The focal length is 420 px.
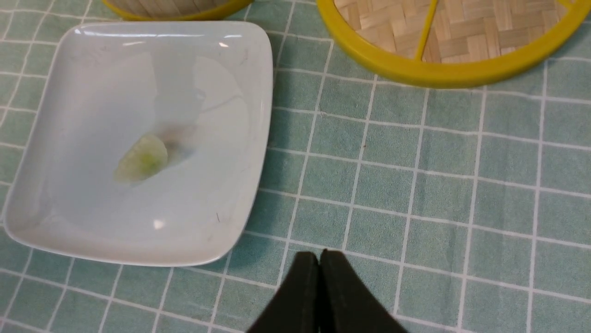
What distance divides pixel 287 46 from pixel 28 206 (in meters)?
0.29

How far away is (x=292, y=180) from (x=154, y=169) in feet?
0.42

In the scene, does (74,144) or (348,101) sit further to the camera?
(74,144)

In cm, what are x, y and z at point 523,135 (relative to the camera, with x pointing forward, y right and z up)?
(34.6, 18.0, 3.1)

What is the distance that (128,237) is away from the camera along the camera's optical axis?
0.38 meters

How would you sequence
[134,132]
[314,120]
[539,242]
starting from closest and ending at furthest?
[539,242] → [314,120] → [134,132]

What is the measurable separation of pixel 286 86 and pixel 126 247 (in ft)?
0.68

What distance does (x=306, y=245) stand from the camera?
1.154ft

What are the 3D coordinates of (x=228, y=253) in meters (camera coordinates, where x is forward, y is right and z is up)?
(0.361, -0.065, -0.069)

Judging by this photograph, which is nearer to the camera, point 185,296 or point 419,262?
point 419,262

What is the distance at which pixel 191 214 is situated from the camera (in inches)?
14.80

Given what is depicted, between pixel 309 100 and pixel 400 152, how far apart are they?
0.10 m

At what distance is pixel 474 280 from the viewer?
12.57 inches

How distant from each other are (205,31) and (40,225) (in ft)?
0.79

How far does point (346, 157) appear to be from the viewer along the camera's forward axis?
0.37 metres

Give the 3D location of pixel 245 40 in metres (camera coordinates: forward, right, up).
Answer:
(0.405, -0.057, 0.129)

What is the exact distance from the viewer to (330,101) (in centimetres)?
38.7

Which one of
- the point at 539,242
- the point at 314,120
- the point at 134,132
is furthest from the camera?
the point at 134,132

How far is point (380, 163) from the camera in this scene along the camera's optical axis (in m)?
0.36

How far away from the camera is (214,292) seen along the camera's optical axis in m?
0.35

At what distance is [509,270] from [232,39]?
318 millimetres

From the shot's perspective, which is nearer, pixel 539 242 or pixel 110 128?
pixel 539 242

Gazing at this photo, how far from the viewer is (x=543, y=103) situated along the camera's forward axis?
0.35 meters
